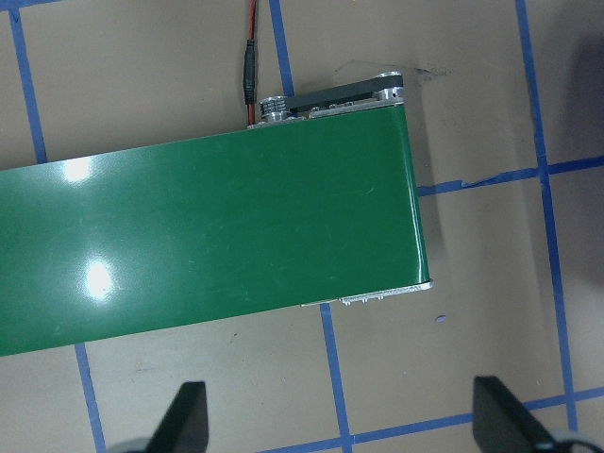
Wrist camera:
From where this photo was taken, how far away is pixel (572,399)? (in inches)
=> 17.9 in.
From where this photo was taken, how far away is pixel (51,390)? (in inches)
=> 17.0 in.
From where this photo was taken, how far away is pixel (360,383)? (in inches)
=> 17.5 in.
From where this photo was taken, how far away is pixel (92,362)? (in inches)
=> 17.0 in.
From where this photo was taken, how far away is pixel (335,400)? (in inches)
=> 17.5 in.
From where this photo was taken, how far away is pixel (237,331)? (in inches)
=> 17.1 in.
